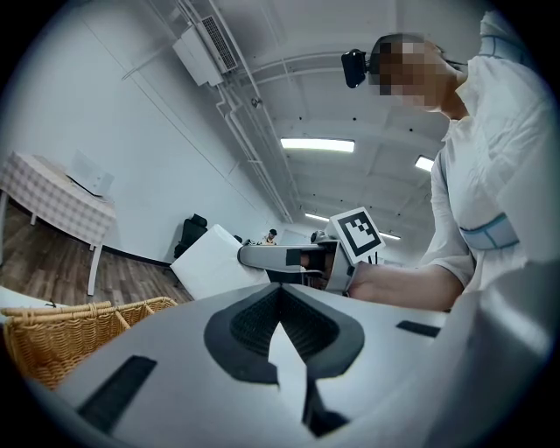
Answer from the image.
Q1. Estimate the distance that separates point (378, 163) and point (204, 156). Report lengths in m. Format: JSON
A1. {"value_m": 3.73}

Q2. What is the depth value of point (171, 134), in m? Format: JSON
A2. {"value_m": 1.49}

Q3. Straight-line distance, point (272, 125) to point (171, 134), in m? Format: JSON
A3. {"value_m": 1.64}

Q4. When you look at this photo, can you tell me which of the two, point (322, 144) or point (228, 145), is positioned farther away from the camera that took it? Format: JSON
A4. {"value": "point (228, 145)"}

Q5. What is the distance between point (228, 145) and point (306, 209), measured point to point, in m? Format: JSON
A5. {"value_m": 4.10}

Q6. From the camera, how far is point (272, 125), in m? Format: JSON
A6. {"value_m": 1.95}

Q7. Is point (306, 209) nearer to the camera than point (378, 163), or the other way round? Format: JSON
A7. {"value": "point (378, 163)"}

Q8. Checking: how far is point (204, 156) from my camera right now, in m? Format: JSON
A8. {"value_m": 2.15}

